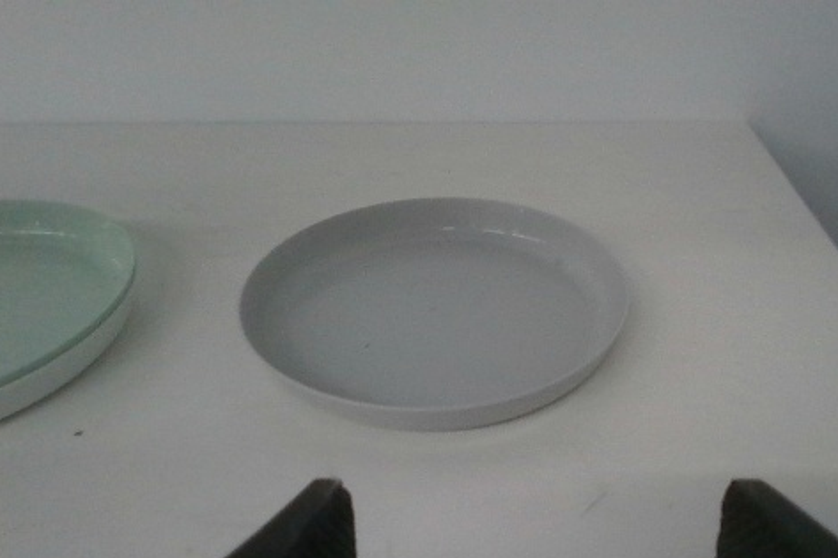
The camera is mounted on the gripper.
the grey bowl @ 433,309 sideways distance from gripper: Left by 1.6 inches
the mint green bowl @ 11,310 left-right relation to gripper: Left
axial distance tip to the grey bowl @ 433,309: 11.2 inches
